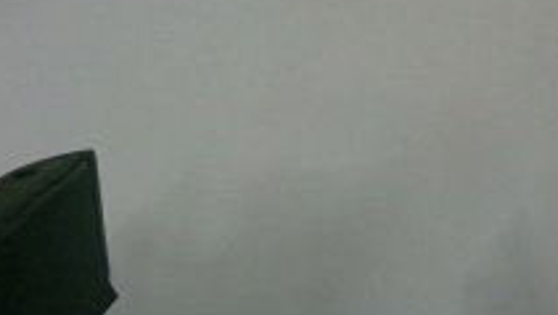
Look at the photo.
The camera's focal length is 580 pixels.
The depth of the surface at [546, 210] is 155 mm.
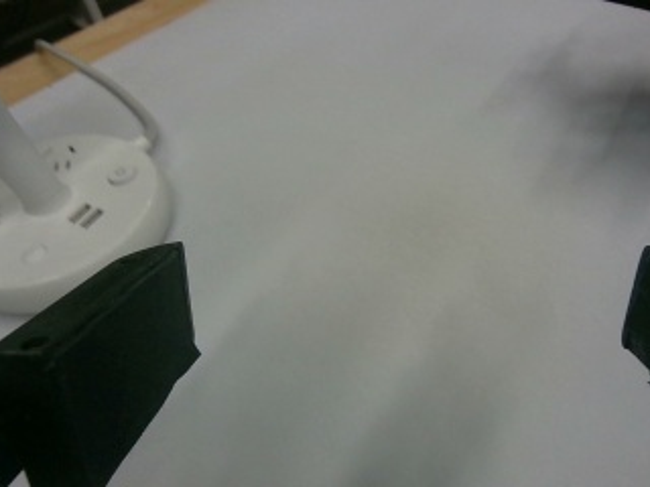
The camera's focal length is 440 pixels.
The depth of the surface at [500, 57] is 377 mm.
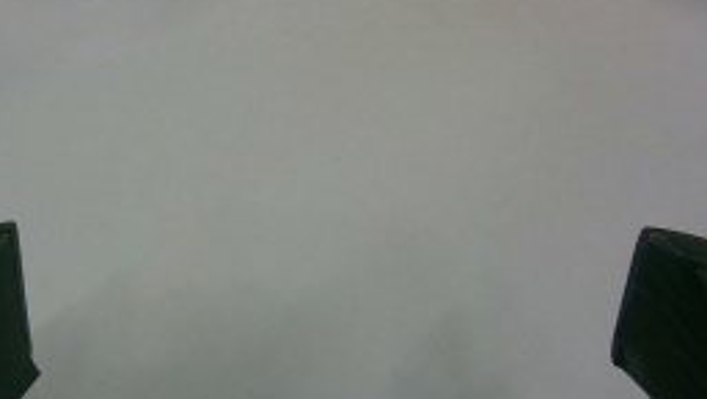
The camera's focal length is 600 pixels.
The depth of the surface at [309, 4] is 267 mm.
